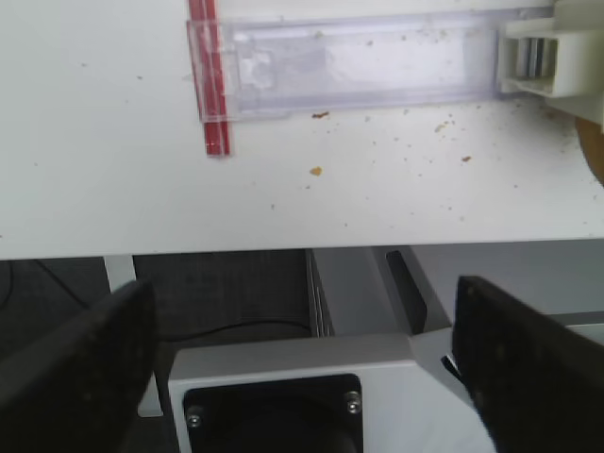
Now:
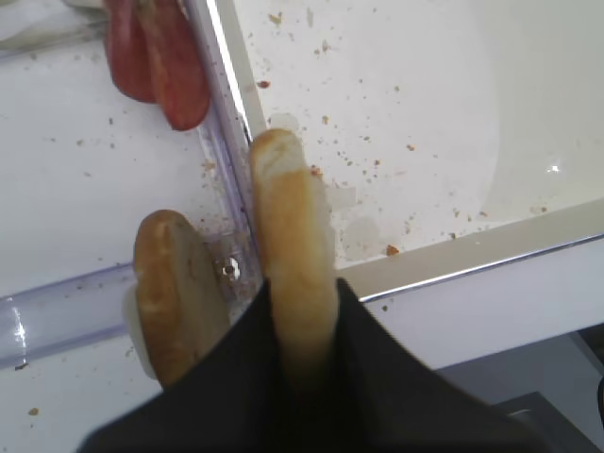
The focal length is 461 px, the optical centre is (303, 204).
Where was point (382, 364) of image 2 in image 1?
on the gripper
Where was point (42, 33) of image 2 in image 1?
out of view
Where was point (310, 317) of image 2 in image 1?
moved
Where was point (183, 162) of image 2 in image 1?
out of view
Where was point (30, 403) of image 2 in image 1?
[315, 160]
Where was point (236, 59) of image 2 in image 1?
out of view
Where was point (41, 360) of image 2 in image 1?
[344, 112]
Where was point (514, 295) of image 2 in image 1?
out of view
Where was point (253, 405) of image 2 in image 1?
on the gripper
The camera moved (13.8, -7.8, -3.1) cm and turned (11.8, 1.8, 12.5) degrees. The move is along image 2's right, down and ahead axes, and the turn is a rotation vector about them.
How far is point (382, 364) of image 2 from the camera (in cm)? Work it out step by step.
Match in image 1: it moves with the camera, so can't triangulate
Depth ~ 7.6 cm
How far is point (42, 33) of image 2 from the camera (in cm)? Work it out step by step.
Match in image 1: out of view, so can't triangulate
Depth ~ 20.8 cm
